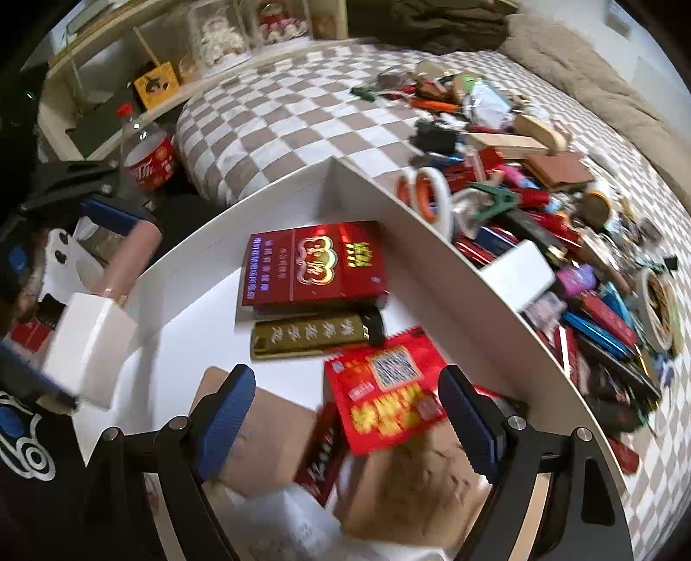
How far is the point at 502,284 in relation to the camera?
160 mm

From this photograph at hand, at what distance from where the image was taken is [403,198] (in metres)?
0.20

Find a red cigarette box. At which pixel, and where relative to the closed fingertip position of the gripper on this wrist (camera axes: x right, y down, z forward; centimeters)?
(312, 263), offset (-2.3, -5.7, 3.1)

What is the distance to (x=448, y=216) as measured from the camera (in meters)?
0.15

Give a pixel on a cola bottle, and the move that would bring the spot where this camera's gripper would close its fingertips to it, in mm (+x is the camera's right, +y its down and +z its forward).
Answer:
(149, 160), offset (-361, -285, 206)

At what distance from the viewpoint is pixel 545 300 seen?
15.7cm

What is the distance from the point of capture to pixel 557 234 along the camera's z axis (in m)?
0.18

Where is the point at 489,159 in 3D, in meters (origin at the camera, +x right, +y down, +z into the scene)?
(0.130, -0.127, 0.196)

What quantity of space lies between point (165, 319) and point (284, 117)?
271 mm

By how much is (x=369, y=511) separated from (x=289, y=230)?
0.576 ft

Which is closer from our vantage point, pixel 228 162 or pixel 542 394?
pixel 542 394

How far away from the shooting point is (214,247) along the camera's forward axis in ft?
0.54

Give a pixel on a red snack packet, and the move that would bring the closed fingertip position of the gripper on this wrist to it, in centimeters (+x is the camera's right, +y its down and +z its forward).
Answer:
(384,393), offset (1.8, 1.3, 0.0)

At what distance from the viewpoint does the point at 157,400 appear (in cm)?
15.0

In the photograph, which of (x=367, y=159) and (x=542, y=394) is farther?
(x=367, y=159)

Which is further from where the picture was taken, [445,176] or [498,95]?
[498,95]

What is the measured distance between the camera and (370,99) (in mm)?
295

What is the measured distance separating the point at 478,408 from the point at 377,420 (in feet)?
0.18

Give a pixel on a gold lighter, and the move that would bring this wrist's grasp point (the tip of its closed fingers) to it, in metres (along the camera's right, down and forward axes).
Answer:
(315, 331), offset (-0.020, -0.016, 0.026)

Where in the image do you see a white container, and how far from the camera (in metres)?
(520,275), 0.163 metres

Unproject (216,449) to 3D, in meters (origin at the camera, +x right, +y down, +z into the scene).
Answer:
(-0.043, 0.049, 0.069)

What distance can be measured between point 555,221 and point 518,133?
0.18 m
